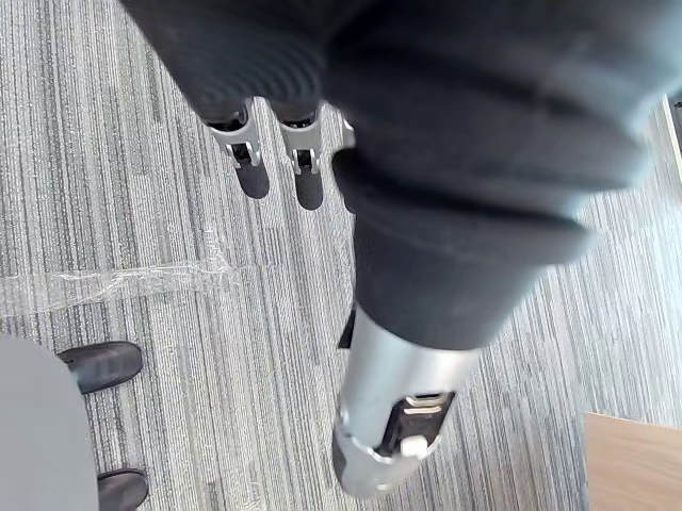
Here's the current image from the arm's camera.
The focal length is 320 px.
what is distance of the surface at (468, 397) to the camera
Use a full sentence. The surface at (468, 397) has a depth from the camera of 90.3 centimetres.
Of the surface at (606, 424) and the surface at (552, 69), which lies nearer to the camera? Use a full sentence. In this photo, of the surface at (606, 424) and the surface at (552, 69), the one closer to the camera is the surface at (552, 69).
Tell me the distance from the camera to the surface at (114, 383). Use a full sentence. The distance between the lens and the surface at (114, 383) is 47.3 centimetres.
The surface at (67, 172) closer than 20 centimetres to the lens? No.
